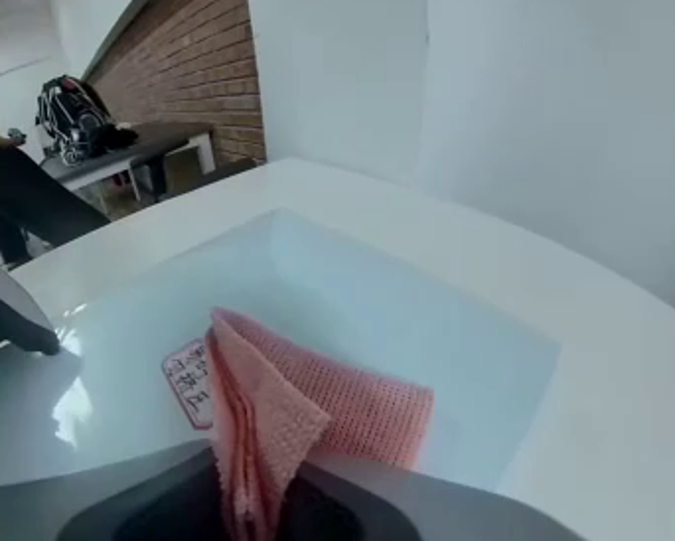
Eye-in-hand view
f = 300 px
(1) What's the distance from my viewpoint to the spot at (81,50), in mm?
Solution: 1828
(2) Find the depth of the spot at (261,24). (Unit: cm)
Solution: 51.4
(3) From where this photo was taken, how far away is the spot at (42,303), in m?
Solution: 0.239
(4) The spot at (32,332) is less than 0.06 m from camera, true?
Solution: no
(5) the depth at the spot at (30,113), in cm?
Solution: 269.6
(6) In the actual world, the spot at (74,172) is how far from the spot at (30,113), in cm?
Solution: 441.1
